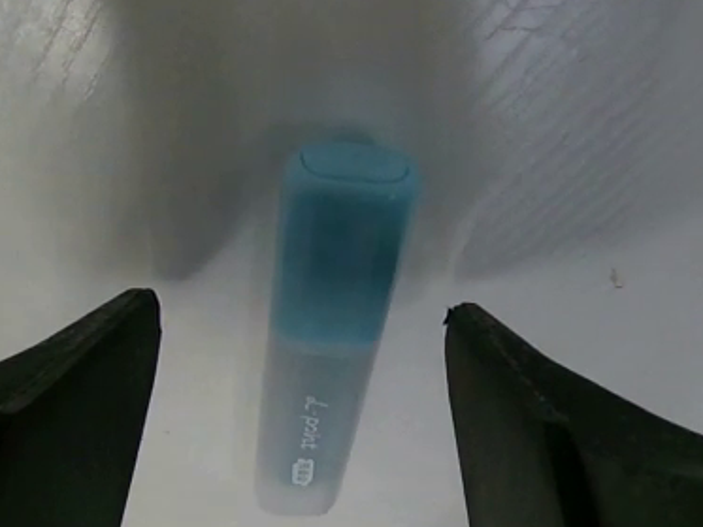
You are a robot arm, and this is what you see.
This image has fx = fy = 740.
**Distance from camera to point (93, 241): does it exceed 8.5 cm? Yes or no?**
Yes.

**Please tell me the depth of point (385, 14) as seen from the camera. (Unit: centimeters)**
12.0 cm.

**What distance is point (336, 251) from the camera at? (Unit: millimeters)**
133 mm.

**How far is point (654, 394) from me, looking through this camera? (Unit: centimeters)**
19.6 cm.

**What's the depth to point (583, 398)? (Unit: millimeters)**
93 mm.

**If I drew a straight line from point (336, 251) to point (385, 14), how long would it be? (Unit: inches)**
1.6 in.

